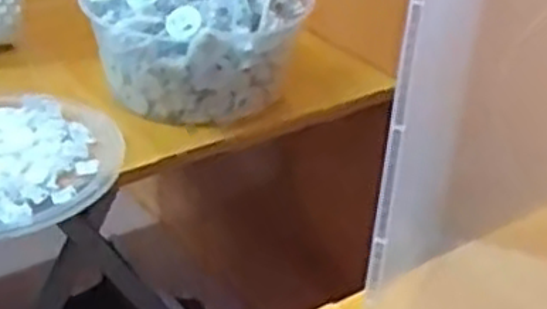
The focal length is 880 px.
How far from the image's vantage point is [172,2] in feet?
2.743

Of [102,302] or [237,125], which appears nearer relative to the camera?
[237,125]

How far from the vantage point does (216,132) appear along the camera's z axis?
81.3 centimetres

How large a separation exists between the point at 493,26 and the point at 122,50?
1.167 ft

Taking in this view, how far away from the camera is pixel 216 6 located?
0.809 metres

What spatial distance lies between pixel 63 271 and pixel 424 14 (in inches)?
30.94

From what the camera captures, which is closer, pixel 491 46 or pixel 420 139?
pixel 420 139

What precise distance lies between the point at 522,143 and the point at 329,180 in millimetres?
1133

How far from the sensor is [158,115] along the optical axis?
858 millimetres

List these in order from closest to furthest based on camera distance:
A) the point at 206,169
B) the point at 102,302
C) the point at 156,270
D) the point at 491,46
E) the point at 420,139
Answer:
1. the point at 420,139
2. the point at 491,46
3. the point at 102,302
4. the point at 206,169
5. the point at 156,270

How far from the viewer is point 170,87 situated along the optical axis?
82.5cm

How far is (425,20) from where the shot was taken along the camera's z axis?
0.529m

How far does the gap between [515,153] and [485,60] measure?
77 mm

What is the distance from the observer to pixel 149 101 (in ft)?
2.792

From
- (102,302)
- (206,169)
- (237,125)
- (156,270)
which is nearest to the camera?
(237,125)

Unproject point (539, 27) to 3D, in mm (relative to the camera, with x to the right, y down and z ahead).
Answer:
(189, -90, 632)

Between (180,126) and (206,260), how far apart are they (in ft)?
3.416

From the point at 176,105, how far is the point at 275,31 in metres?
0.118

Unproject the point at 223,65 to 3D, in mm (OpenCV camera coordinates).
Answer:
(-46, -82, 810)

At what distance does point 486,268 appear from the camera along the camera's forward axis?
643 millimetres

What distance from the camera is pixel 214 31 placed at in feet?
2.618

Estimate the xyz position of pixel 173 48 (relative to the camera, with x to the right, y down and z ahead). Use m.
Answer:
(-0.093, -0.098, 0.813)

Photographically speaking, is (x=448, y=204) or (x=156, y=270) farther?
(x=156, y=270)
